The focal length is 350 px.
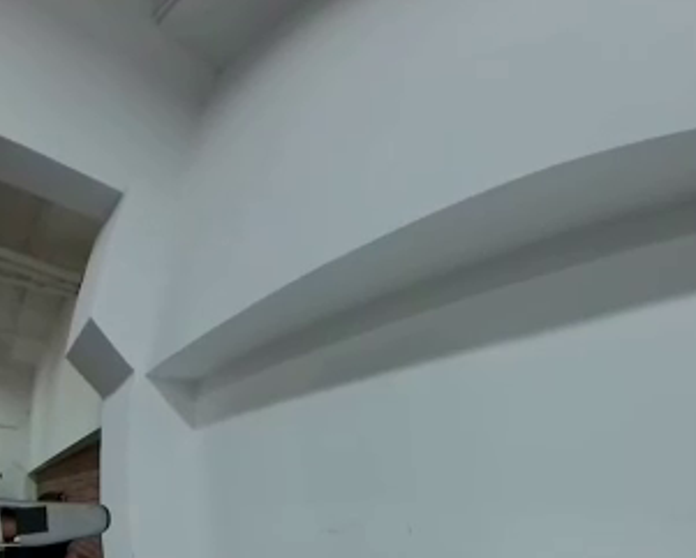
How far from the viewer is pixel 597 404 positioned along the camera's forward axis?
38.9 centimetres

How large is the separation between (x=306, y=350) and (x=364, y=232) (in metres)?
0.362

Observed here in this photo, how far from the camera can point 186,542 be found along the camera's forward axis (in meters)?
0.848

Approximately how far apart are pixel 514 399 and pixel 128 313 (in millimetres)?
1135

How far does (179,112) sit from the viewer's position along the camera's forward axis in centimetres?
168.4

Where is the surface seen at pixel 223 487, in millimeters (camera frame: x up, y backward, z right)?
(-540, -854, -373)

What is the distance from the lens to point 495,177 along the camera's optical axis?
47.1 cm

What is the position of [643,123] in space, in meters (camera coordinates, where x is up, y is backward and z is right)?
(0.235, -0.363, 0.360)

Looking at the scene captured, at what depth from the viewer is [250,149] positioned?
1.098 meters

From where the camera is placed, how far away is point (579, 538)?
312 millimetres

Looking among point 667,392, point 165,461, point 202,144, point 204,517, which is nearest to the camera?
point 667,392

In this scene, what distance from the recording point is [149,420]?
3.225 feet

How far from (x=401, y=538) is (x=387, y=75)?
948 mm

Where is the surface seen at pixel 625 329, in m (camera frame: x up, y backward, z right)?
(-0.051, -0.411, 0.403)

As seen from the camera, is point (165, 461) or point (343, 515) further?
point (165, 461)

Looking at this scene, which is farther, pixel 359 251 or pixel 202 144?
pixel 202 144

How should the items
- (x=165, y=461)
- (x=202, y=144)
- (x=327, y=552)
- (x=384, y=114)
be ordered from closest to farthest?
(x=327, y=552) < (x=384, y=114) < (x=165, y=461) < (x=202, y=144)

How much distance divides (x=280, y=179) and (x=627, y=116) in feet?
2.303

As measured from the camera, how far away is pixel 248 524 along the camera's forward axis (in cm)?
73.6

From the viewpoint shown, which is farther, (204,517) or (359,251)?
(204,517)

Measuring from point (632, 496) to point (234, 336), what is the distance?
87.5 cm

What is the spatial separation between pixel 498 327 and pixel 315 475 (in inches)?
18.88

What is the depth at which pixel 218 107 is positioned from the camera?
64.11 inches
